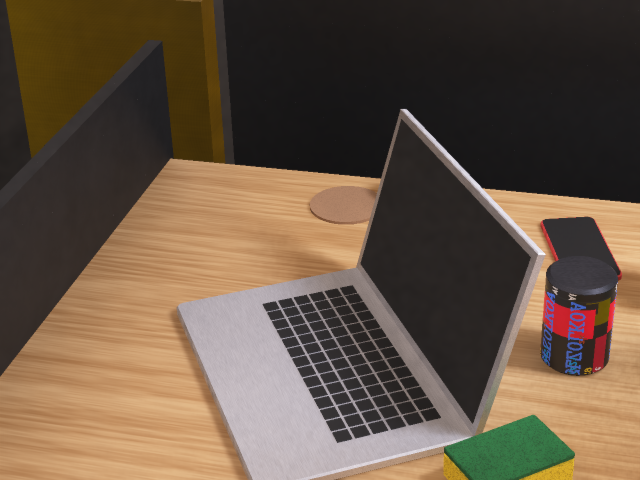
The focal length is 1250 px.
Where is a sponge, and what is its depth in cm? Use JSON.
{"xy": [511, 454], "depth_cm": 118.0}
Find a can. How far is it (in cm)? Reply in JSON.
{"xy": [578, 315], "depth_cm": 129.5}
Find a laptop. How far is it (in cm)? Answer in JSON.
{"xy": [375, 331], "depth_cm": 139.7}
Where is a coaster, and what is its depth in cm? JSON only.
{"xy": [343, 205], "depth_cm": 166.4}
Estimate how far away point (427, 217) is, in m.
1.354
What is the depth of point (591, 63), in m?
1.916
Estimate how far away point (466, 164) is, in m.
2.057
